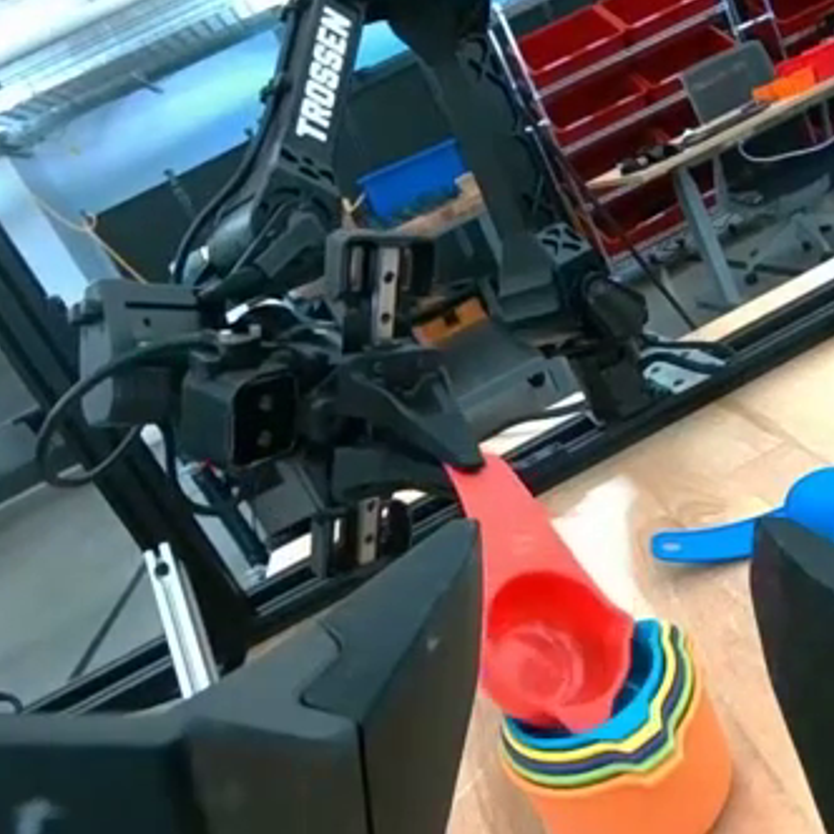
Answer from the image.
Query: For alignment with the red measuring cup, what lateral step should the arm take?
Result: left: 0.2 centimetres
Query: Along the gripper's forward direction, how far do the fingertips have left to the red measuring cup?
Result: 15.2 centimetres
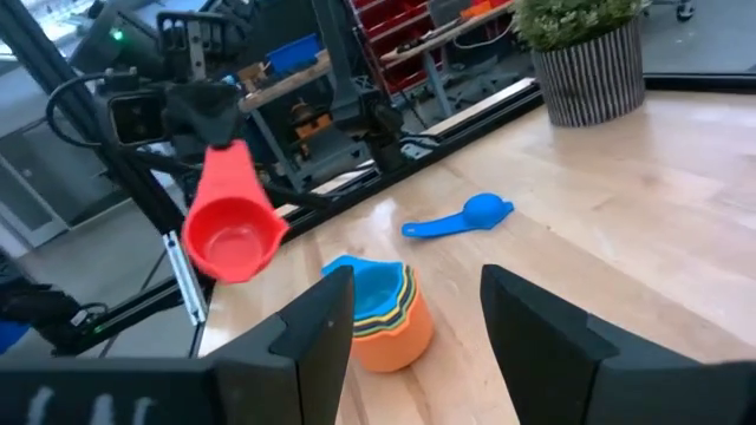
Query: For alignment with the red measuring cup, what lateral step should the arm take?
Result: left: 11.2 centimetres
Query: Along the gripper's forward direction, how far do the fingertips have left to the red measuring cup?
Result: 15.0 centimetres
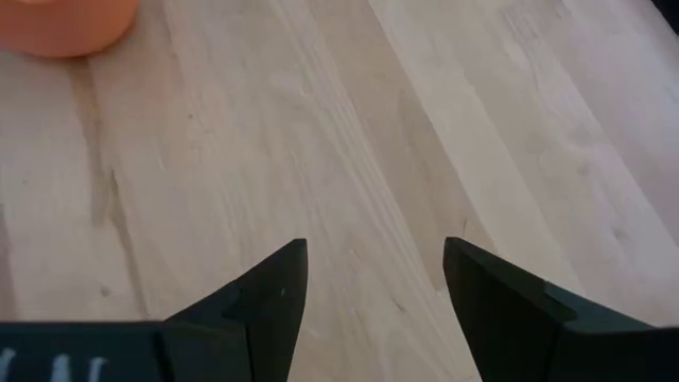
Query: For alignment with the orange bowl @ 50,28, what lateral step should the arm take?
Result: left: 14.6 centimetres
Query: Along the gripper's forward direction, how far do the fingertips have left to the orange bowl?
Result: 7.9 centimetres
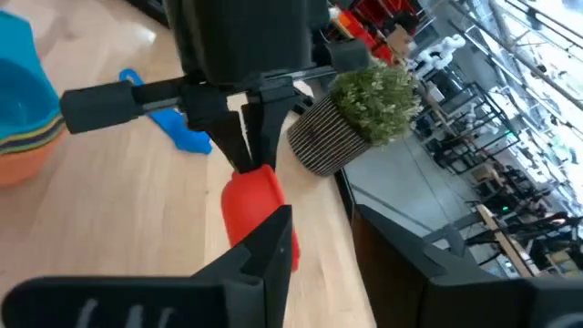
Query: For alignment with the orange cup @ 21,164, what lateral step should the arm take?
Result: left: 18.9 centimetres
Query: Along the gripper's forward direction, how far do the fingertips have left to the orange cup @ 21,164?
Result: 8.3 centimetres
